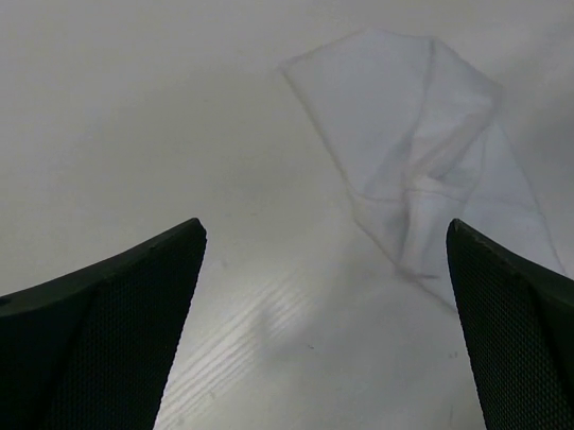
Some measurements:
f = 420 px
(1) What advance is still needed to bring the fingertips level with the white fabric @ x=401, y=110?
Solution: about 245 mm
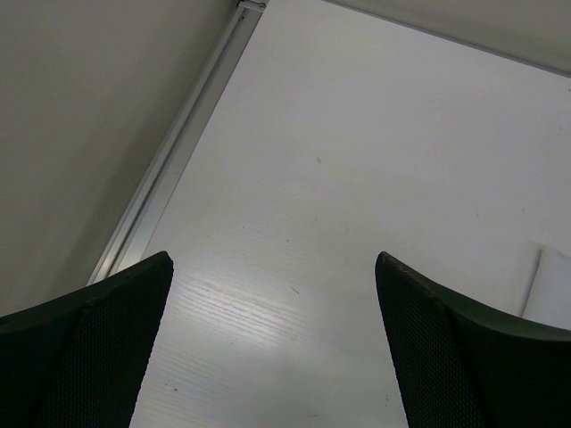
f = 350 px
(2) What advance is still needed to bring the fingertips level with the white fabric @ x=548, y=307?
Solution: about 99 mm
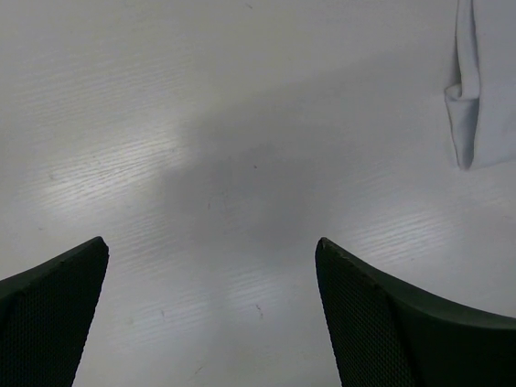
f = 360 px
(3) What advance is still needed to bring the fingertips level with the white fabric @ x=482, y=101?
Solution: about 178 mm
